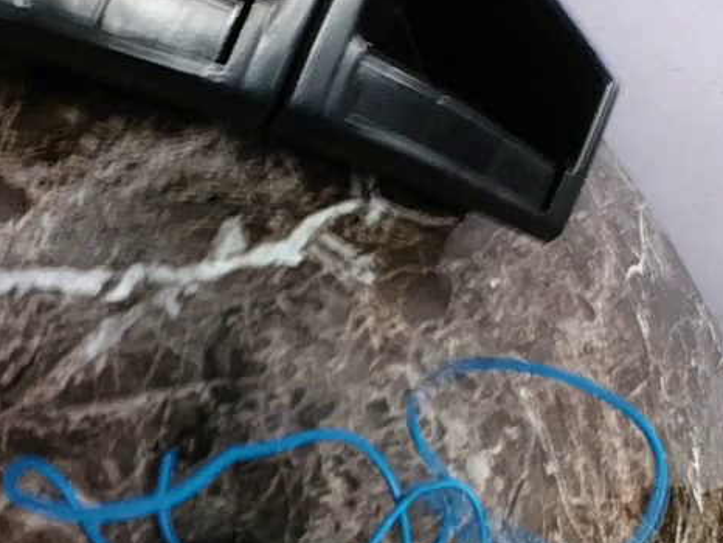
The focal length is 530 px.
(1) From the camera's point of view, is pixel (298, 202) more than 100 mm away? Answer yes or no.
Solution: Yes.
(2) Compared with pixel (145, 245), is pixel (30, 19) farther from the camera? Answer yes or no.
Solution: No.
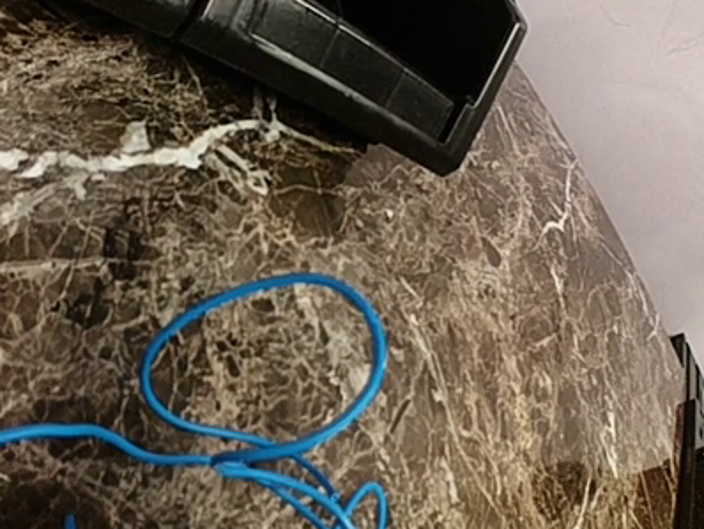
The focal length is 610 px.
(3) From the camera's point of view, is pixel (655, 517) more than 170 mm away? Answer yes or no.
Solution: Yes.
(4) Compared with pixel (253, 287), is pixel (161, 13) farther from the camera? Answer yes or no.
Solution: No.
